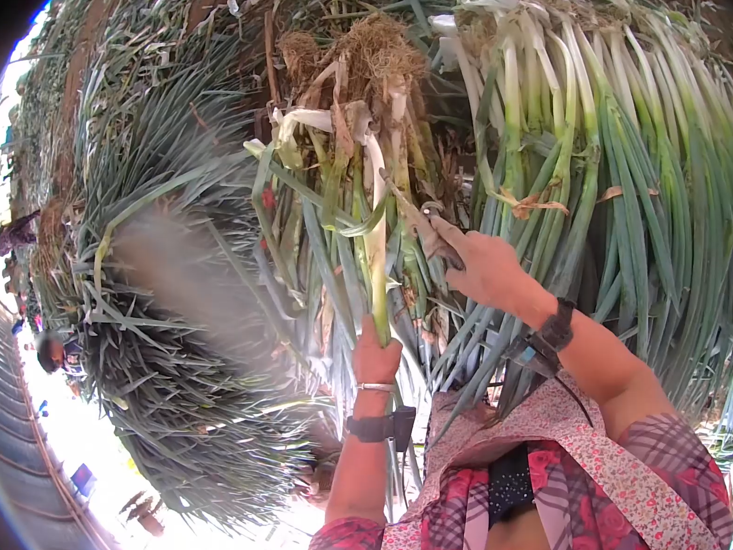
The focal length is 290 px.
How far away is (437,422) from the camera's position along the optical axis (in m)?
0.575

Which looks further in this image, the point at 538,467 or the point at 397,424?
the point at 397,424

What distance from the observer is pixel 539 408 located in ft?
1.397

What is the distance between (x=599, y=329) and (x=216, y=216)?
945mm

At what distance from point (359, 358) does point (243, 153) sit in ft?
1.991

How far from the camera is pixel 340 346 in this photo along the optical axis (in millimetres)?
637

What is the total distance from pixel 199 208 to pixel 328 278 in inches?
20.05

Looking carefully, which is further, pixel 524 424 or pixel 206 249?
pixel 206 249

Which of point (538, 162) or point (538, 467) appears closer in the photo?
point (538, 467)

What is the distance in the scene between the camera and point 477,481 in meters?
0.231

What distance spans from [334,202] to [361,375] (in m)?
0.287

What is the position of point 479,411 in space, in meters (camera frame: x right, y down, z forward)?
(0.269, 0.329, 0.595)

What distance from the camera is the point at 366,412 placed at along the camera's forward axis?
361 millimetres

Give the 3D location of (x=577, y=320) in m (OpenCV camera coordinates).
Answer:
(0.235, 0.050, 0.256)

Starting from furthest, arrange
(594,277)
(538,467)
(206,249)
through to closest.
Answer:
(206,249)
(594,277)
(538,467)

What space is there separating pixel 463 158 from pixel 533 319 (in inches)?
26.13

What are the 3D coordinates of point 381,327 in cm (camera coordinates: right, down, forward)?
(2.2, 8.1, 43.7)

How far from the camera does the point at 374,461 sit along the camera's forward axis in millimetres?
344

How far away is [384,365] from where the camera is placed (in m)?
0.389

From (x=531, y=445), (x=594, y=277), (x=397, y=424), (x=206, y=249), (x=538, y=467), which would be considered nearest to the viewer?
(x=538, y=467)

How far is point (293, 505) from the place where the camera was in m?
1.251

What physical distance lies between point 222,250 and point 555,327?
2.626ft

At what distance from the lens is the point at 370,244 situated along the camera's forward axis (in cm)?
45.3
